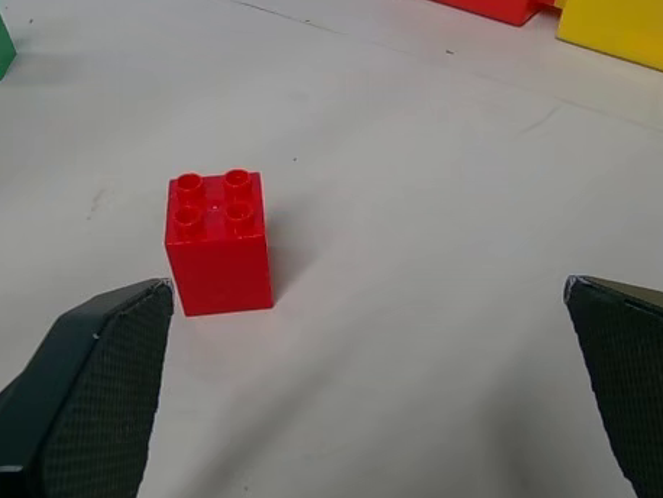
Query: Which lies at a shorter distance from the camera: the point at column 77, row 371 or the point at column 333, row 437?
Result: The point at column 77, row 371.
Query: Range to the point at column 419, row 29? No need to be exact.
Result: 327 mm.
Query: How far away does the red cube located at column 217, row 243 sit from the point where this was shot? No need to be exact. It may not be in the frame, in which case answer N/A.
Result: 164 mm.
